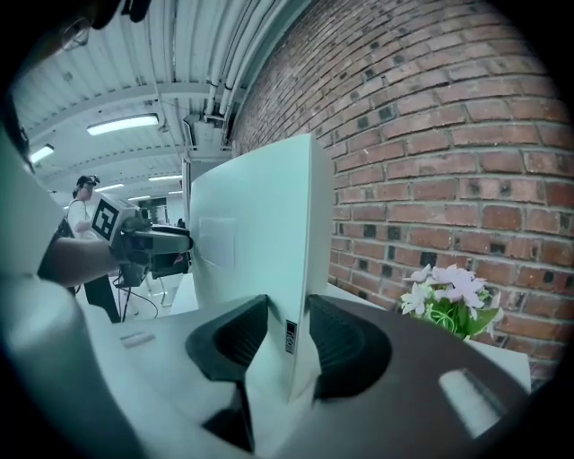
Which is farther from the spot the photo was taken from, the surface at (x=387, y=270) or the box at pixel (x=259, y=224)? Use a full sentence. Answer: Of the two, the surface at (x=387, y=270) and the box at pixel (x=259, y=224), the farther is the surface at (x=387, y=270).
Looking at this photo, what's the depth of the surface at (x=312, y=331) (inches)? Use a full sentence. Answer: In camera coordinates, the surface at (x=312, y=331) has a depth of 3.7 in.
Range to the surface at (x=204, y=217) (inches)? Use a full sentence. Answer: In camera coordinates, the surface at (x=204, y=217) has a depth of 5.8 in.
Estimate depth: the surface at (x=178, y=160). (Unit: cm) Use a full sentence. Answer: In this image, the depth of the surface at (x=178, y=160) is roughly 289.0 cm.
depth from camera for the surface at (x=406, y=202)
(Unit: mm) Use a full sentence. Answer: From the lens, the surface at (x=406, y=202) is about 286 mm away.
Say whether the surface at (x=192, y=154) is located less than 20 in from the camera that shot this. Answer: nope
